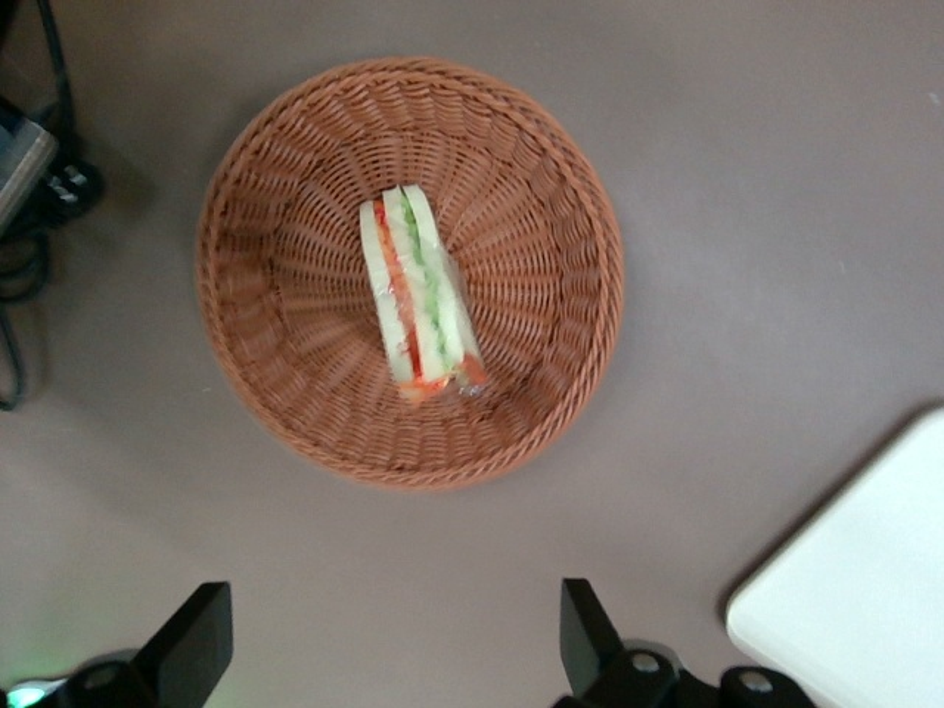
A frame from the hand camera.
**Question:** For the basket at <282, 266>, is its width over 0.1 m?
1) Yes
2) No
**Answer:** 1

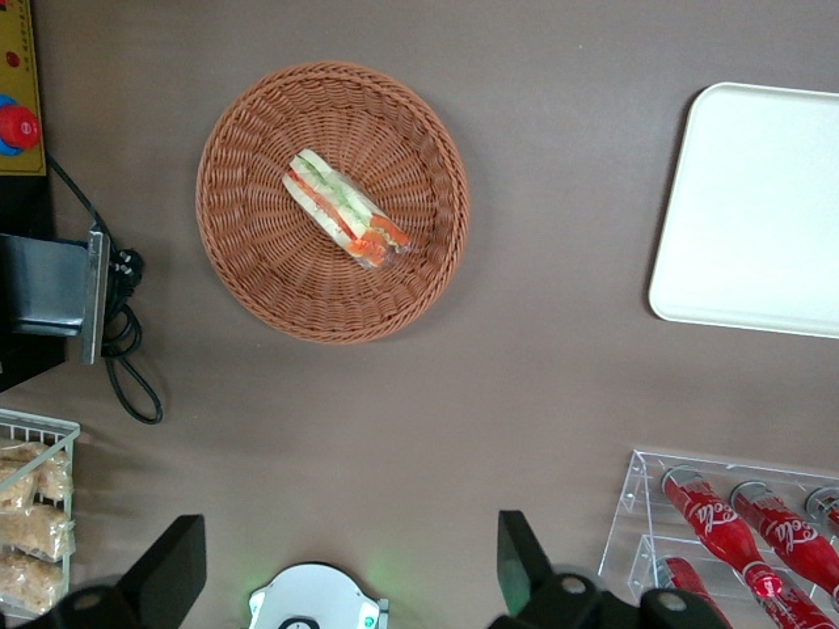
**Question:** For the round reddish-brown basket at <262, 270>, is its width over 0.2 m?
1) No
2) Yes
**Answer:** 2

